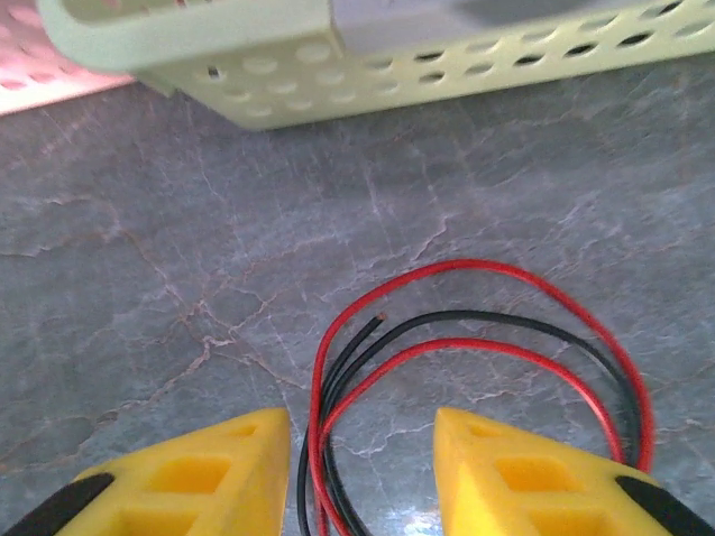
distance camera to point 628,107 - 0.145 meters
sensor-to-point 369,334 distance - 0.164 meters
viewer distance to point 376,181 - 0.164 meters
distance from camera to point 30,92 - 0.185 meters
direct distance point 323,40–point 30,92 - 0.167 meters
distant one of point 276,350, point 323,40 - point 276,350
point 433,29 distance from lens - 0.084 meters
